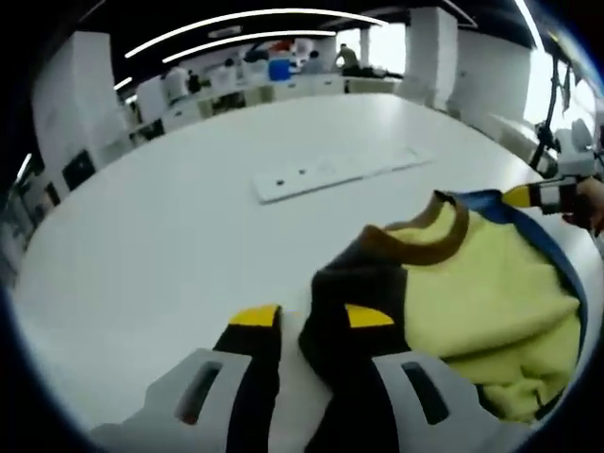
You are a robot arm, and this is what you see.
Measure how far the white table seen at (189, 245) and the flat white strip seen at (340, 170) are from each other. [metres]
0.205 metres
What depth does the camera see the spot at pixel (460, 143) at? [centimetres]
35.4 centimetres
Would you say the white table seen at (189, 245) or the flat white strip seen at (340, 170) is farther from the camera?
the flat white strip
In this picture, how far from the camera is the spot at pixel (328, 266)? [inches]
5.6 inches
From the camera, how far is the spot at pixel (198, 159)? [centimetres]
33.1 centimetres
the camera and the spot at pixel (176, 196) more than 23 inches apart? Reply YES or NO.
NO
